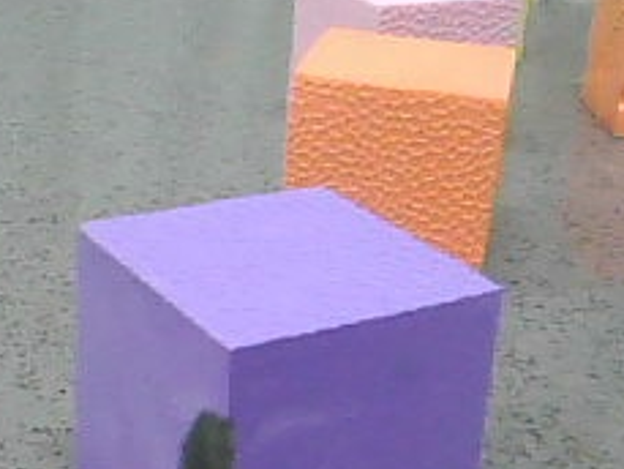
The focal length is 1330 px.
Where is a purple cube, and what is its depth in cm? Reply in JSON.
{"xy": [290, 312], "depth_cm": 23.2}
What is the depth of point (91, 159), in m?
0.483
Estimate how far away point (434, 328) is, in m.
0.239
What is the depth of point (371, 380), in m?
0.236
